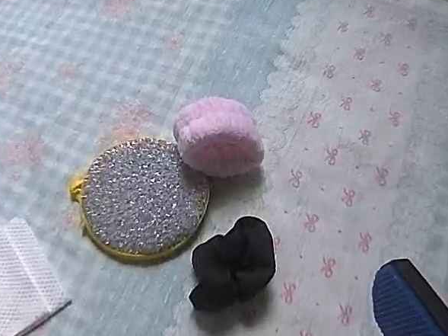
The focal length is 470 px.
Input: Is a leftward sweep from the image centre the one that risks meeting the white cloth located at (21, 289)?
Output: Yes
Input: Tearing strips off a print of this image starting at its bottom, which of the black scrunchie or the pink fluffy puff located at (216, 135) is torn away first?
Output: The black scrunchie
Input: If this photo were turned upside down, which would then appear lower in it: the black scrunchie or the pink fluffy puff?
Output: The pink fluffy puff
